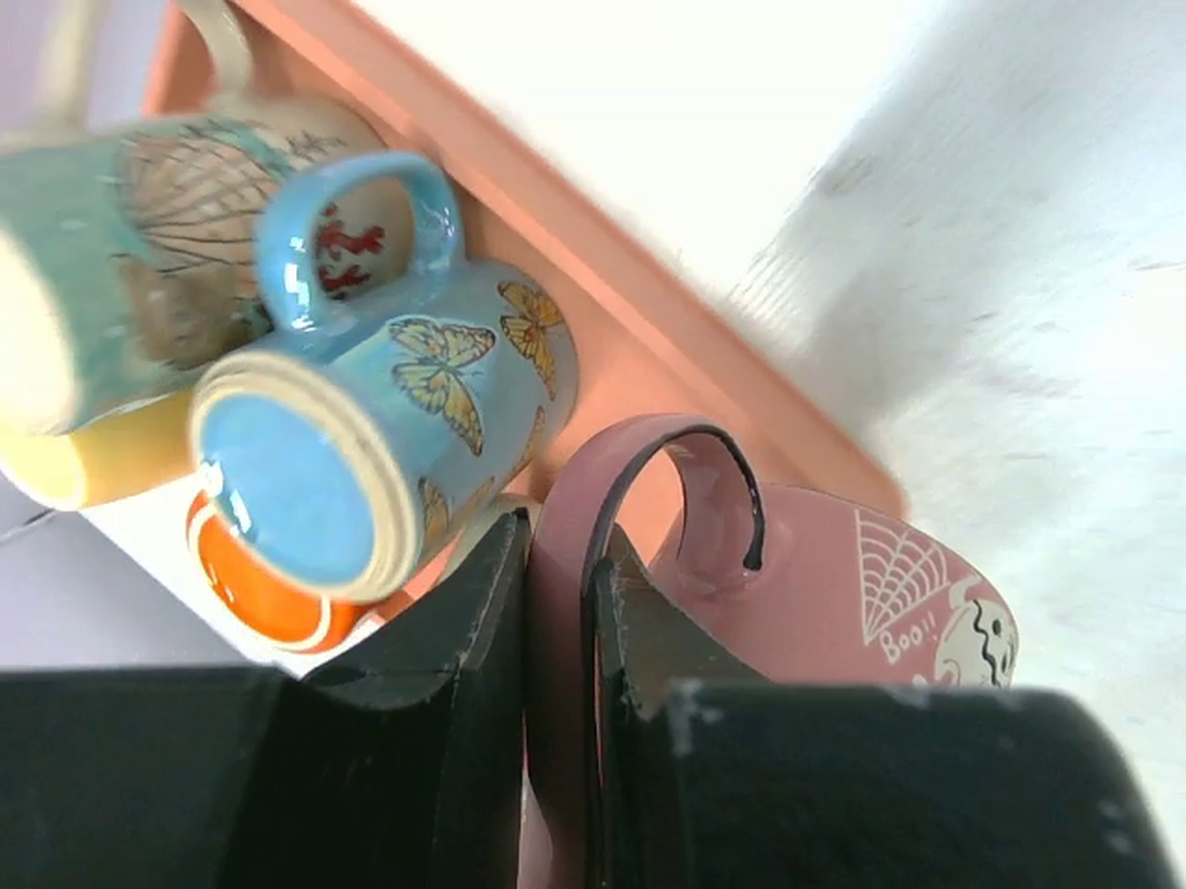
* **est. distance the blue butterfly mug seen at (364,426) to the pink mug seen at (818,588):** 0.117 meters
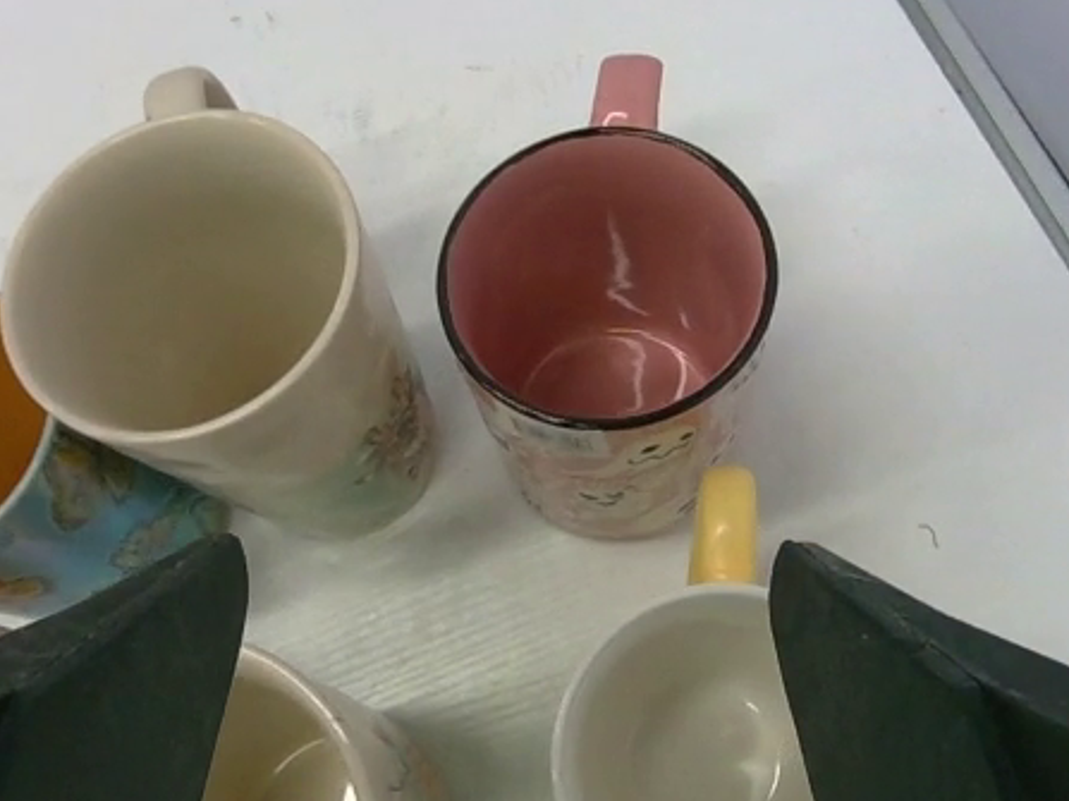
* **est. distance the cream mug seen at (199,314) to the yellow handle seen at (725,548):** 0.177 meters
